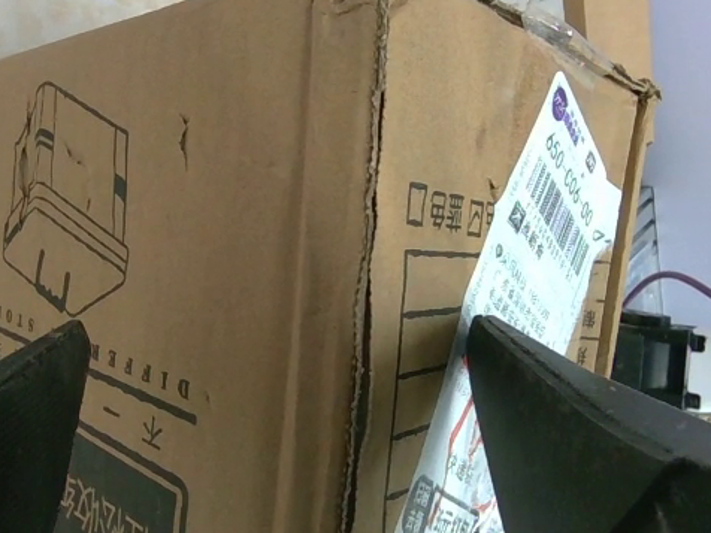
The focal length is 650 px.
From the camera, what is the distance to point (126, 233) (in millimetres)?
157

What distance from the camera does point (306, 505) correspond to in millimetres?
118

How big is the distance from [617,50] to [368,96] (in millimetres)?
491

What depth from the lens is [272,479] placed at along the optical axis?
123mm

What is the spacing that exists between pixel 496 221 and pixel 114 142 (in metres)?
0.097

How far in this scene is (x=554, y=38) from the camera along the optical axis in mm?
157

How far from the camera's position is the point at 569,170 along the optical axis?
0.173 metres

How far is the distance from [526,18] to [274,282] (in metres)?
0.082

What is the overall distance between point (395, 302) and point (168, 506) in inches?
2.85

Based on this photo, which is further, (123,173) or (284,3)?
(123,173)

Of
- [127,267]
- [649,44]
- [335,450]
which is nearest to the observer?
[335,450]

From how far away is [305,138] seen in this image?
0.117 m

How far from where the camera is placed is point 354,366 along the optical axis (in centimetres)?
11.4

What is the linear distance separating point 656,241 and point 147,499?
2.817 feet

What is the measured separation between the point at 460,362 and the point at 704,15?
0.744 metres

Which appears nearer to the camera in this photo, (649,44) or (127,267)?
(127,267)

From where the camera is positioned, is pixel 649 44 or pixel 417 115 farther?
pixel 649 44

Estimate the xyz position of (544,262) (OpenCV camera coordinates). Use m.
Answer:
(0.047, -0.001, 0.169)

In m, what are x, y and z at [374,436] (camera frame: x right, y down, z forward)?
(0.003, 0.031, 0.121)

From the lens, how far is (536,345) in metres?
0.130

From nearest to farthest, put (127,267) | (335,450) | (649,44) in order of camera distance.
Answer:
(335,450) < (127,267) < (649,44)

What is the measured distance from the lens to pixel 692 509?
0.243 ft

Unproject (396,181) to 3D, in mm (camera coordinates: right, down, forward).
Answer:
(7, -15, 116)
